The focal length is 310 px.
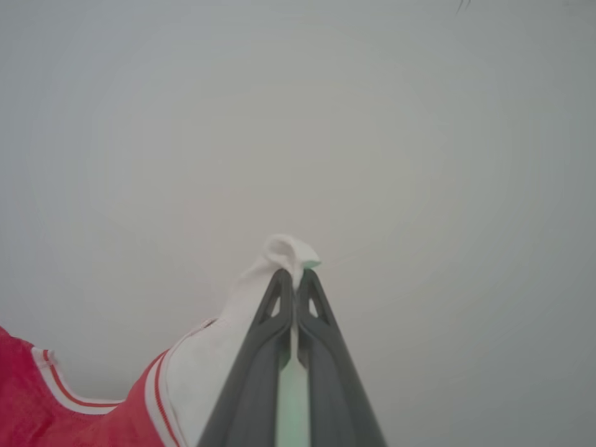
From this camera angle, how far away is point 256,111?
30.0 centimetres

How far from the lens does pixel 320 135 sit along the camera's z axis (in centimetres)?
29.6

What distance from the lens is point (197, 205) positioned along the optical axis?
31.2cm

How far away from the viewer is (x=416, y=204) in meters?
0.296

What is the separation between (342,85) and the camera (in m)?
0.294

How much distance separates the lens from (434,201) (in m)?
0.295

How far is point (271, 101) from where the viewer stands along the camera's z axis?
0.298m

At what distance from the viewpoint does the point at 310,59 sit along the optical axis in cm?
29.8

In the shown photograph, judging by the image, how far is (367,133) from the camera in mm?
294

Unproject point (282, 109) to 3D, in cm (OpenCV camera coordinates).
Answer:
(-1.6, -11.1, 29.8)
